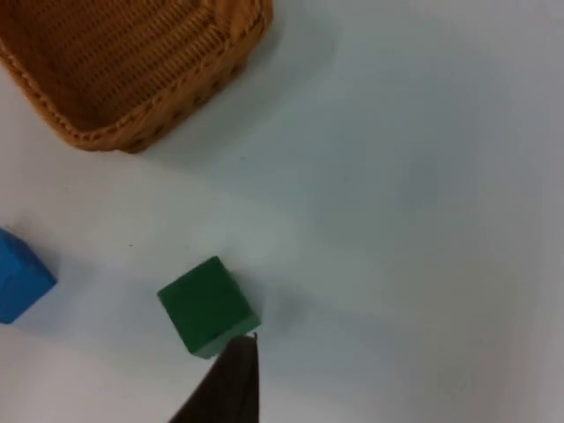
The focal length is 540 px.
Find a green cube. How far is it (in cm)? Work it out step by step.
Location: (206, 306)
Edge pixels: (177, 329), (239, 290)
Size in the image = √((239 − 177)² + (329 − 290)²) = 73 px
Physical size ≈ 4.8 cm
Distance from the camera = focal length × physical size ÷ size in the image = 540 × 4.8 ÷ 73 = 35.5 cm
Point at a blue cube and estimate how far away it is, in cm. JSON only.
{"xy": [26, 279], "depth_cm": 39.5}
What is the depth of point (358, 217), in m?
0.423
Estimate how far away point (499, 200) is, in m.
0.418
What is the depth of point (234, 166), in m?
0.447
